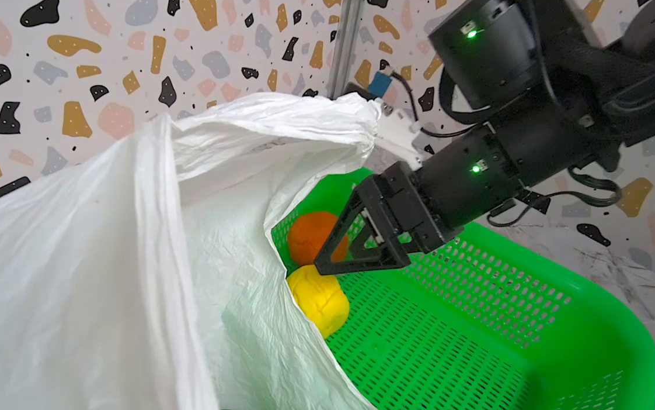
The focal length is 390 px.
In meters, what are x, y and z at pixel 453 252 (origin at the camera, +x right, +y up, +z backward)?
(0.134, -0.053, -0.459)

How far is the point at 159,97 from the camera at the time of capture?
60.5cm

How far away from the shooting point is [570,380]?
40.1cm

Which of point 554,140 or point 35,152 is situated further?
point 35,152

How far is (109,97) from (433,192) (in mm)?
473

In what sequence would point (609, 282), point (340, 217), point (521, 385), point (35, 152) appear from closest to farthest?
1. point (340, 217)
2. point (521, 385)
3. point (35, 152)
4. point (609, 282)

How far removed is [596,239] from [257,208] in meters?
0.632

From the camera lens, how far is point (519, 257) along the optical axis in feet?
1.407

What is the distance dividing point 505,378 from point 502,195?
0.220 m

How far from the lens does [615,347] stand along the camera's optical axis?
37.6 centimetres

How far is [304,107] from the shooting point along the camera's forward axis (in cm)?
17.4

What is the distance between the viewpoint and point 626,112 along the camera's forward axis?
0.250 meters

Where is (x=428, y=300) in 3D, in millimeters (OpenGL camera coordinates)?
(115, -108, -480)

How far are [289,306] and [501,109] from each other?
0.188m

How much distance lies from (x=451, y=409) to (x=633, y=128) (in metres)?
0.257

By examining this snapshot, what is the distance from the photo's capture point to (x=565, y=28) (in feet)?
0.868

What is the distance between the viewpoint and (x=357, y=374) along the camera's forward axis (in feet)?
1.258

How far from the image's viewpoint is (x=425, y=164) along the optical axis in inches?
12.76

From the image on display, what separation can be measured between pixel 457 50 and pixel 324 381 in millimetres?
215

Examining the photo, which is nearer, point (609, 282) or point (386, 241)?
point (386, 241)

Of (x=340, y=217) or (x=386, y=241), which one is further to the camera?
(x=340, y=217)

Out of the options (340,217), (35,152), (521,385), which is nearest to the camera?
(340,217)

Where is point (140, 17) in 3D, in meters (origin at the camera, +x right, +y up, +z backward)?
(-0.260, 0.241, -0.534)
